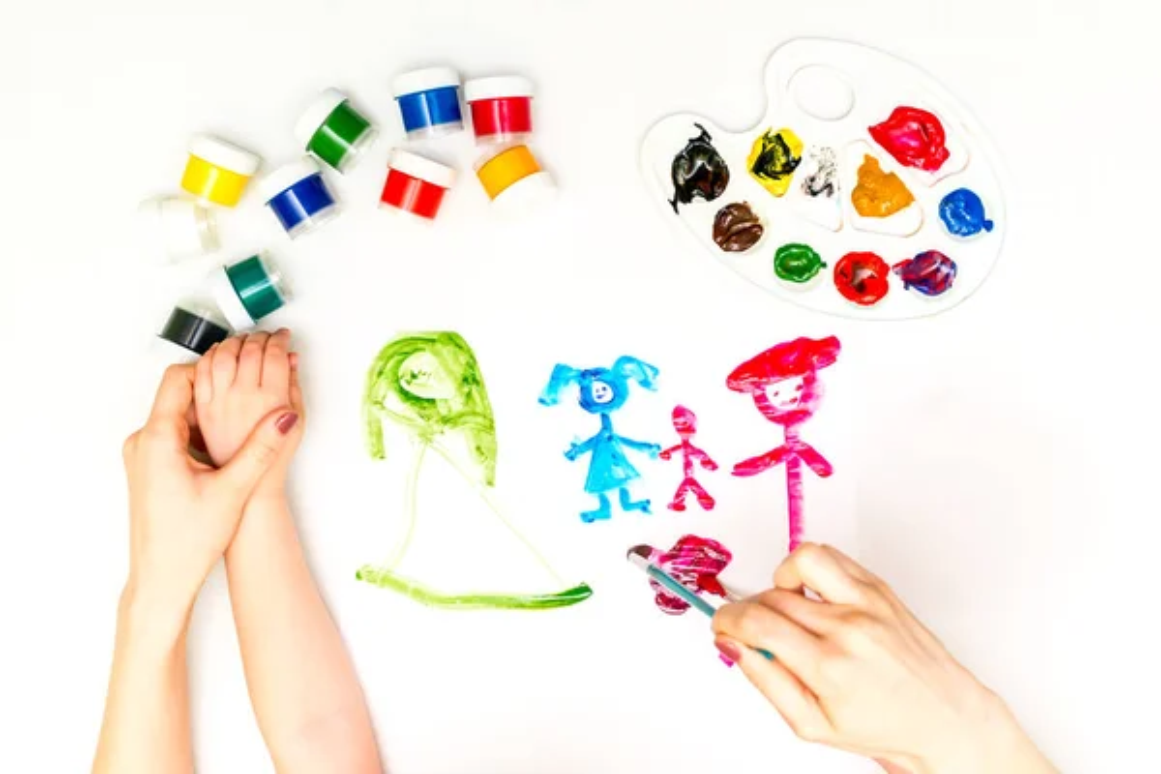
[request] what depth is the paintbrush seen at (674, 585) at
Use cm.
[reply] roughly 93.9 cm
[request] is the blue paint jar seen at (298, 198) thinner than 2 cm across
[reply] no
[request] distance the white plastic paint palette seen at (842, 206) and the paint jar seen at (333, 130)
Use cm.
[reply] roughly 30.9 cm
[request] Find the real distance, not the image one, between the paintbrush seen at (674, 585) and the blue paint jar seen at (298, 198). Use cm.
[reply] roughly 31.9 cm
